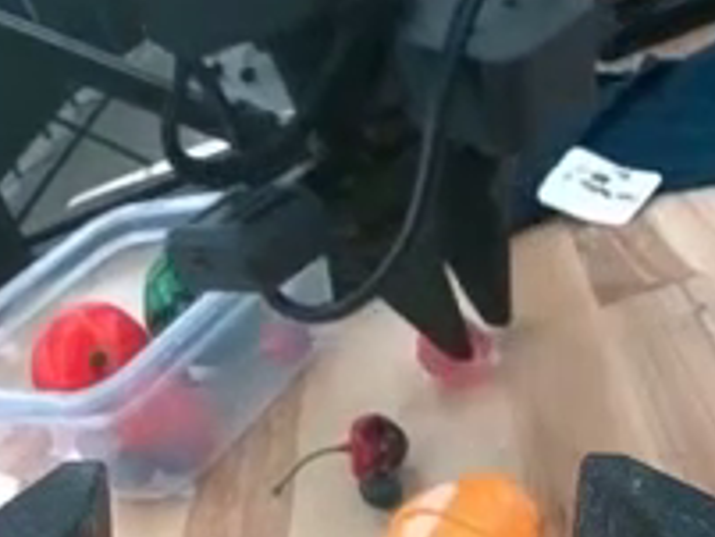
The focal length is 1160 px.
sensor-to-spot at pixel (289, 467) distance - 45.9 centimetres
closer: the spot at pixel (297, 360) or the spot at pixel (16, 97) - The spot at pixel (297, 360)
straight-line distance the spot at pixel (364, 158) to the spot at pixel (546, 97) - 6.0 centimetres
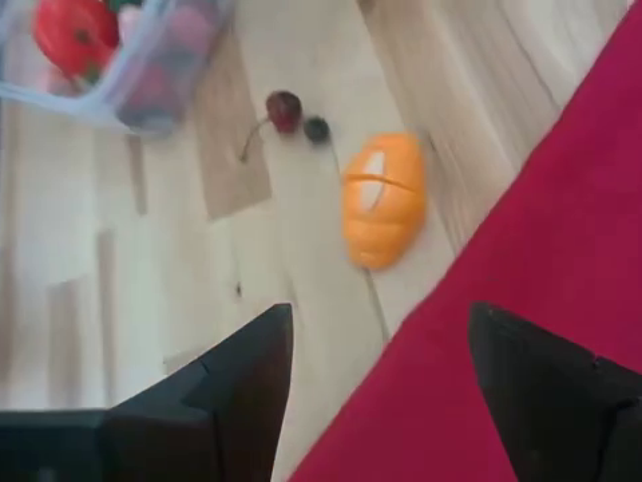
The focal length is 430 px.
sensor-to-spot at pixel (28, 449) distance - 3.7 centimetres
closer: the spot at pixel (456, 309) or the spot at pixel (96, 150) - The spot at pixel (456, 309)
straight-line distance the spot at pixel (490, 339) to the spot at pixel (96, 150) - 32.7 centimetres
